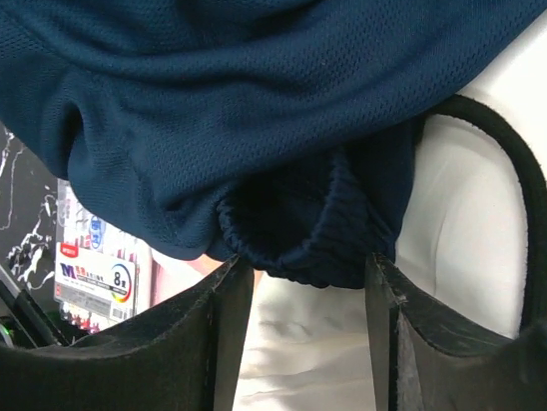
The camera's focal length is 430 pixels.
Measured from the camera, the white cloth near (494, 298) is 11.8 centimeters away.
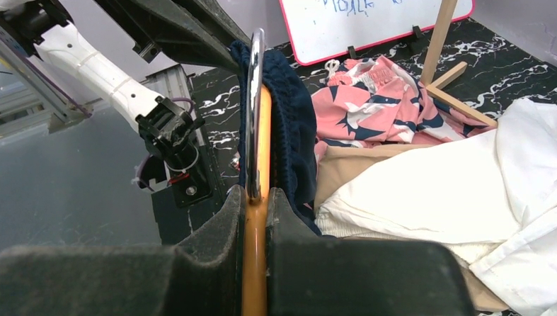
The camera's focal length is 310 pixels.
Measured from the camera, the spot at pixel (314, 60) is 70.5 centimeters away.
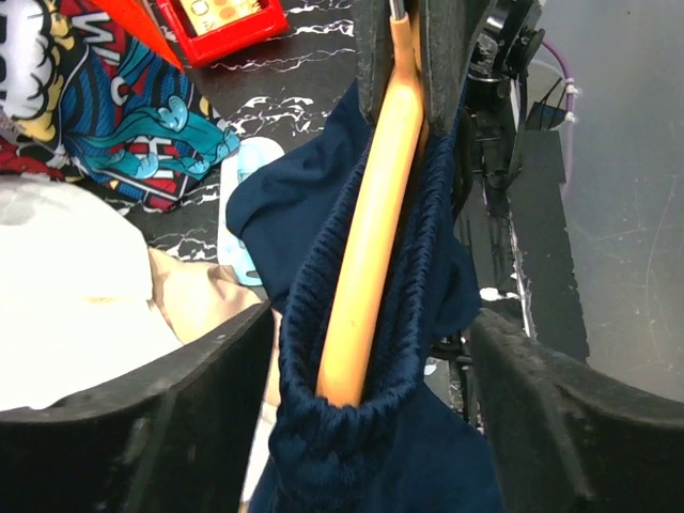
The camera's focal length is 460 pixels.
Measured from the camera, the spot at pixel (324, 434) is 9.7 centimeters away.
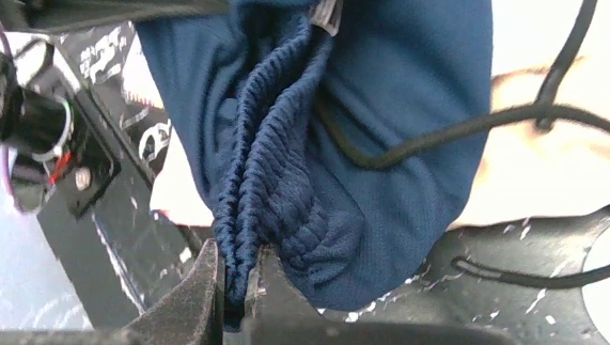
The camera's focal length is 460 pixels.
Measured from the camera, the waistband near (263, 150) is 14.6 centimeters away.
